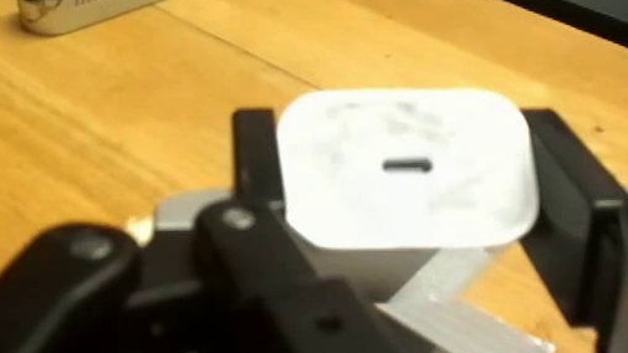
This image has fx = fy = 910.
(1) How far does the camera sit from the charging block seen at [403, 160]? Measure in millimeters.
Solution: Around 146mm.
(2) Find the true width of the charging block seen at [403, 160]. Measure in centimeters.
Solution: roughly 4.2cm
